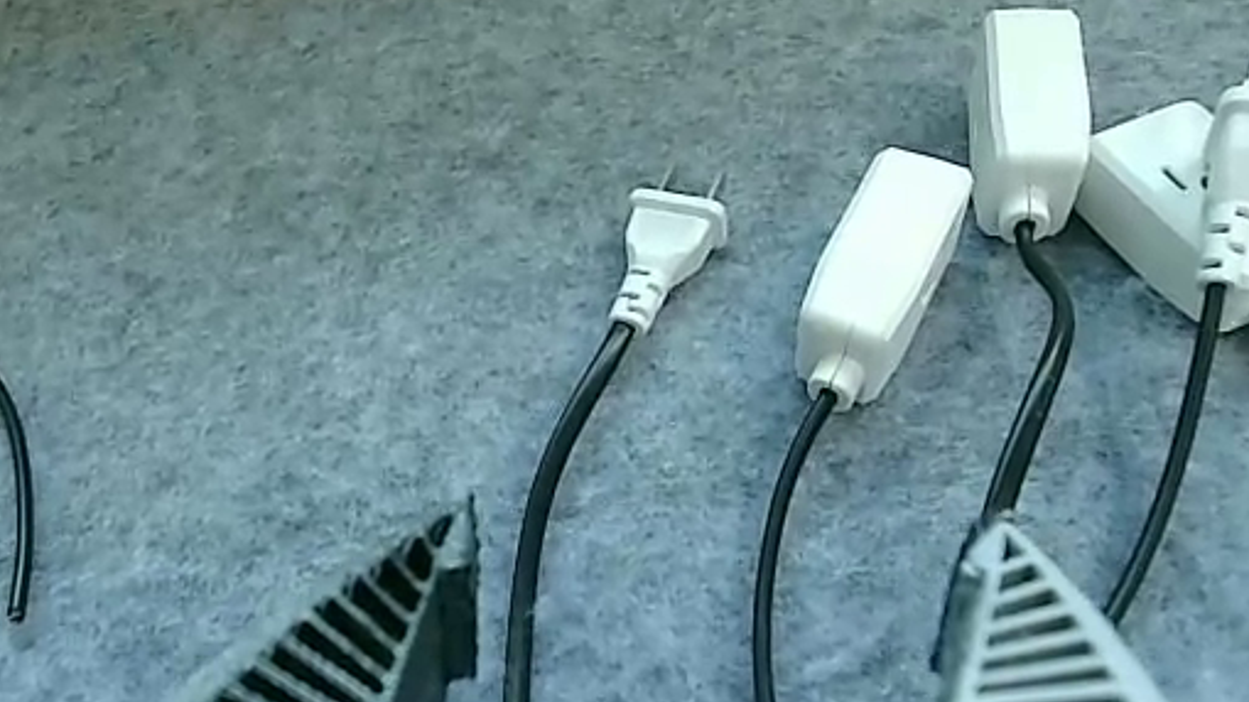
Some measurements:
Input: Would the white plug located at (896, 239) make it through a 5 cm-wide passage? Yes or no?
Output: yes
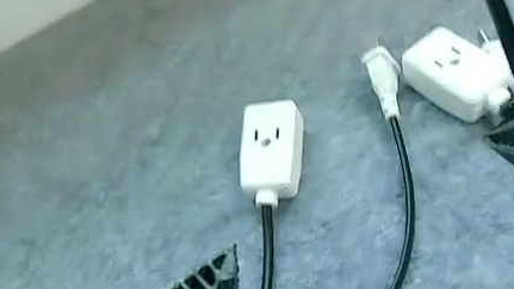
Input: Would the plug located at (273, 124) make it through a 6.8 cm-wide passage? Yes or no?
Output: yes
